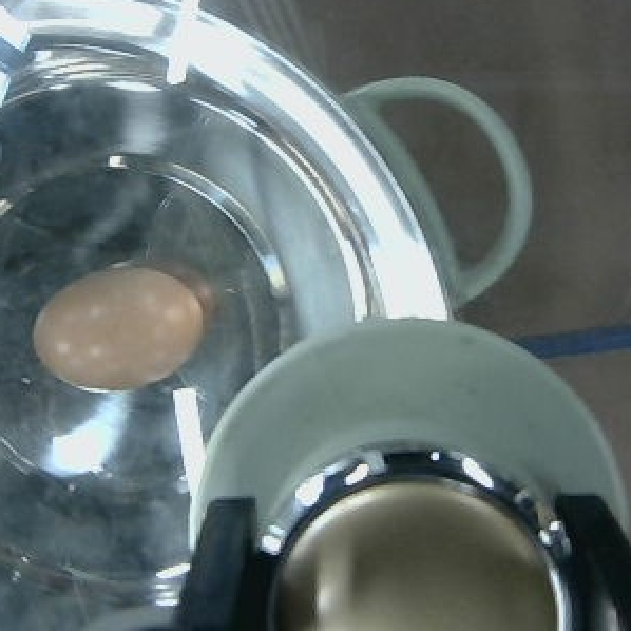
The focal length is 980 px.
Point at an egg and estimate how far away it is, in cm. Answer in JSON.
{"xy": [121, 328], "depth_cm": 27.5}
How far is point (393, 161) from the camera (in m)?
0.273
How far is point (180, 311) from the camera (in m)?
0.286
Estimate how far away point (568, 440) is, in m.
0.159
